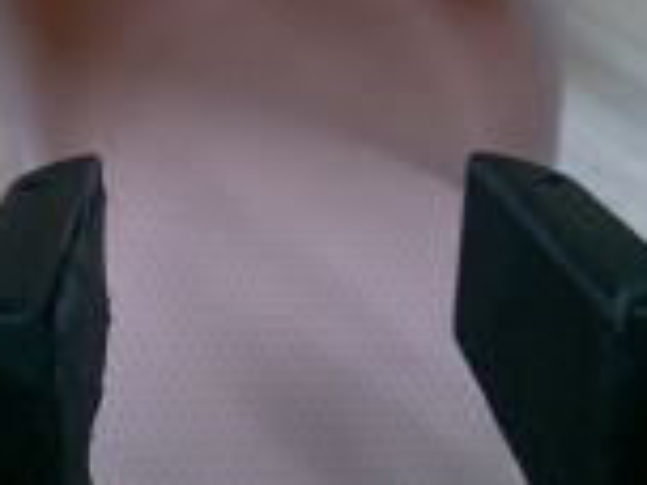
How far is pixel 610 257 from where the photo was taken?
0.265ft

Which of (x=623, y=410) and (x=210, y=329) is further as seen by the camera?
(x=210, y=329)

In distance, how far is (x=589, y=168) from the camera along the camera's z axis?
0.186m

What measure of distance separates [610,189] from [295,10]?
7.1 cm

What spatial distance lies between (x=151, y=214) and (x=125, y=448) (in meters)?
0.036

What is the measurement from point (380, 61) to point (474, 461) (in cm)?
6.7

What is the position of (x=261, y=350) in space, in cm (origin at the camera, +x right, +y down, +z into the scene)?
(-1.0, 1.6, 14.3)

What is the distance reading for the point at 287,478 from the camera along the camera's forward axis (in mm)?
138

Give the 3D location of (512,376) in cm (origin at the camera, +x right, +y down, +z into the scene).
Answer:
(1.7, 1.2, 9.1)

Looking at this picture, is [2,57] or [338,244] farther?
[338,244]

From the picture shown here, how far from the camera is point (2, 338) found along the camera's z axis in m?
0.069

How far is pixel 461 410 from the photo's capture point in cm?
14.4

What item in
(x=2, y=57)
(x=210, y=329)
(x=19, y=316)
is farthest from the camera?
(x=210, y=329)

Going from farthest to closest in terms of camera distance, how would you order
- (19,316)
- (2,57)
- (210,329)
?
(210,329) > (2,57) > (19,316)

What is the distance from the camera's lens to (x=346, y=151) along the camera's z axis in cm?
15.5

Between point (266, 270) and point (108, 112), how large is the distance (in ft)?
0.121

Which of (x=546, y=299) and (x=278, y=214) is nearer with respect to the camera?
(x=546, y=299)

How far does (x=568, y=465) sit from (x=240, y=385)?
0.221 feet

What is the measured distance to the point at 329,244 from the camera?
0.150 metres

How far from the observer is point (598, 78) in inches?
7.45

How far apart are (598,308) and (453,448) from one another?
7.0cm

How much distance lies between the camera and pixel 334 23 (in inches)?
6.44

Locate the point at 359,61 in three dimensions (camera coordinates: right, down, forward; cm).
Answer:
(0.6, -3.2, 16.1)
